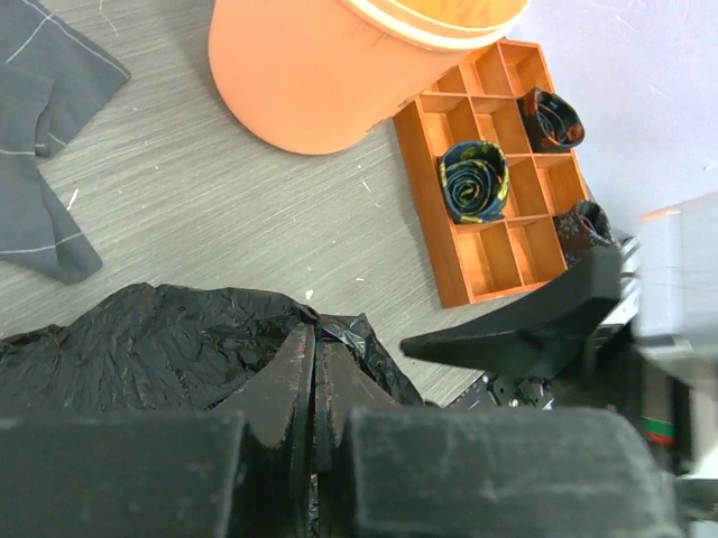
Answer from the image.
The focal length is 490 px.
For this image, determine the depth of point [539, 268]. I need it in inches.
About 26.3 inches.
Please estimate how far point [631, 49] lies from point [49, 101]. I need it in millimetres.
About 721 millimetres.
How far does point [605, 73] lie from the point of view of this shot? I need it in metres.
About 0.725 metres.
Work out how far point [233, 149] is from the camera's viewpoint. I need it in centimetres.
About 50.3 centimetres.
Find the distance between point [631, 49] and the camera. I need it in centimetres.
About 69.0 centimetres.
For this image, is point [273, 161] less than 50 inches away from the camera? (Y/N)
Y.
